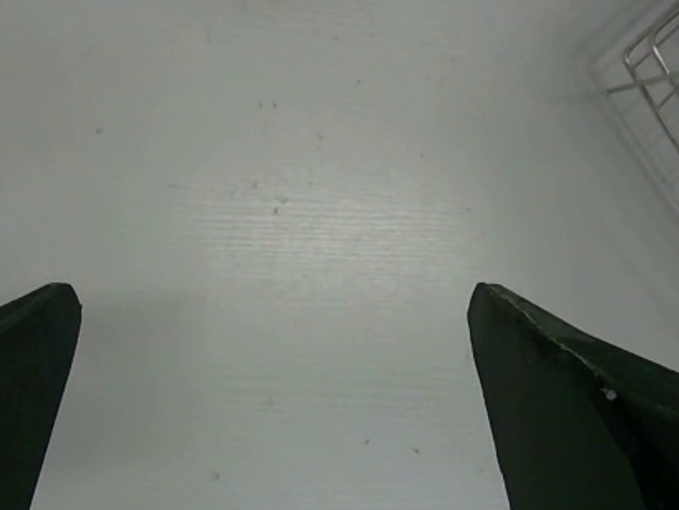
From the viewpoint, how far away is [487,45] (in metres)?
0.390

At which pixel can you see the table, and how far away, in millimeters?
(258, 185), 340 millimeters

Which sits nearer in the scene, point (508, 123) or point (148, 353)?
point (148, 353)

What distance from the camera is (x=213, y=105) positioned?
1.092 ft

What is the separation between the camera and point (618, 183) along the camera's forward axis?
1.381 feet

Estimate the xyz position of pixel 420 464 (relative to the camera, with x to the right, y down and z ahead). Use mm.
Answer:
(45, 116, 370)

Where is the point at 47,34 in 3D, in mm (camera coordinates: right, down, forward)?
(-144, -109, 305)

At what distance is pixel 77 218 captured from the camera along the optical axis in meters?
0.309

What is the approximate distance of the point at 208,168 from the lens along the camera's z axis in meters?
0.332

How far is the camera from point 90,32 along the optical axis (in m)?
0.312

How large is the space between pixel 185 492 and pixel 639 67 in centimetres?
38.0

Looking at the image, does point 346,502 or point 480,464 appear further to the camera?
point 480,464

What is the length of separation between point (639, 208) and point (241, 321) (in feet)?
0.876

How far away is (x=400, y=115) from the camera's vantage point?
37.0 cm

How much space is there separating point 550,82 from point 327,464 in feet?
0.863

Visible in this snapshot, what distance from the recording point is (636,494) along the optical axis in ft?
0.260

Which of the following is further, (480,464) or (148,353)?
(480,464)

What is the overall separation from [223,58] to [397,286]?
6.13 inches
